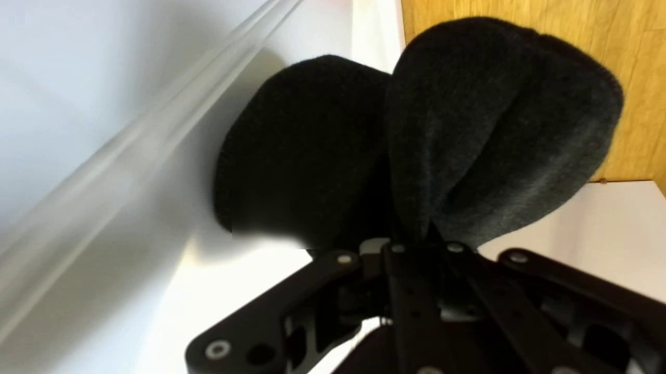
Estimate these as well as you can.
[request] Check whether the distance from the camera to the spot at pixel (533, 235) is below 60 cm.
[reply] no
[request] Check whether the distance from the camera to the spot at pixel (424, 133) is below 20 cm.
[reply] yes
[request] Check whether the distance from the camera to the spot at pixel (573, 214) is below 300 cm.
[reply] yes
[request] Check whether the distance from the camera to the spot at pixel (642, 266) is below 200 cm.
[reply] yes
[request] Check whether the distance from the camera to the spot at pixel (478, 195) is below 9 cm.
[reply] no
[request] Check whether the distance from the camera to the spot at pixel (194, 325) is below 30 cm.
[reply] yes
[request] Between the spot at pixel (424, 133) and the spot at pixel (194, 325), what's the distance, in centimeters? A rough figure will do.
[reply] 15 cm
